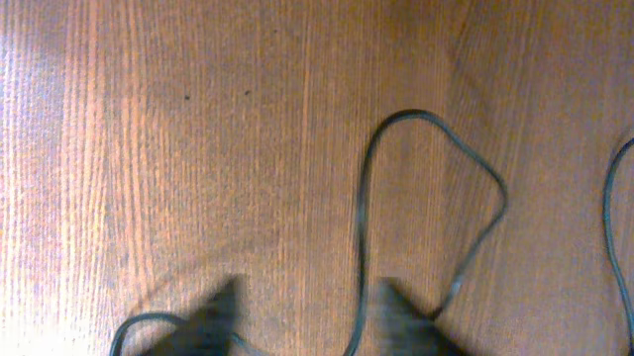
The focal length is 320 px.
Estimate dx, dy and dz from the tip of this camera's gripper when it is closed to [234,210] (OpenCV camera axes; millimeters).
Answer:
(-46, -16, 85)

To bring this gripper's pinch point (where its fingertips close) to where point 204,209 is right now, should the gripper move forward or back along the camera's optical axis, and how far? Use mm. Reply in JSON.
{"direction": "forward", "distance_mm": 81}

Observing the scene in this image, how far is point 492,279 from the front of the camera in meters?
0.23

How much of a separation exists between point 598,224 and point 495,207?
108mm

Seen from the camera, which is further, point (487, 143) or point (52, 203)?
point (487, 143)

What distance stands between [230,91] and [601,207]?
0.30m

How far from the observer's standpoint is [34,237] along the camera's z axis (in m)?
0.16

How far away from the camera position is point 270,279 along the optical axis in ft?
0.62

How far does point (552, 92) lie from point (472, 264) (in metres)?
0.14

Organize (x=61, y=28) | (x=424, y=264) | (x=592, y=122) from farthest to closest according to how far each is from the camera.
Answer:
(x=592, y=122)
(x=424, y=264)
(x=61, y=28)

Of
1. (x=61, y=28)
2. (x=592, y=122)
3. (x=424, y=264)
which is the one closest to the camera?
(x=61, y=28)

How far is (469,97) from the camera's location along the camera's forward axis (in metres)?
0.22

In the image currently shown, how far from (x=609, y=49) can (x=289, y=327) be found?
0.32 meters

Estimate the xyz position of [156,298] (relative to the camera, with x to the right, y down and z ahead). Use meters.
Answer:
(-0.087, 0.065, 0.172)

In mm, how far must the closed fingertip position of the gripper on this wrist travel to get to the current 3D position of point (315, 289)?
107

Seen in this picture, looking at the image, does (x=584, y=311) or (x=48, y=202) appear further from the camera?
(x=584, y=311)

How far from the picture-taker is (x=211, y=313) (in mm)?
68

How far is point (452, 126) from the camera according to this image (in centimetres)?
21.6

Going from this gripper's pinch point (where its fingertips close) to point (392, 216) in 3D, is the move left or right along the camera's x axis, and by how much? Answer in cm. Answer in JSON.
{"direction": "right", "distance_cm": 4.9}

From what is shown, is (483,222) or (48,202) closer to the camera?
(48,202)

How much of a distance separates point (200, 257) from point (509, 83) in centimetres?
23.5

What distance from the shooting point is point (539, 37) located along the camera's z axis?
0.761ft

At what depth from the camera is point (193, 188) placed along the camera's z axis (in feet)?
0.57

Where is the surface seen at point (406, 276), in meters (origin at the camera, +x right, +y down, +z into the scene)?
(0.059, 0.065, 0.213)

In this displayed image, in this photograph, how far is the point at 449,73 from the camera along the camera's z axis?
8.37 inches

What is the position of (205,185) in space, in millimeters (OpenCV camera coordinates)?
(-61, 4, 176)

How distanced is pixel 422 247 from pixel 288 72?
0.14 meters
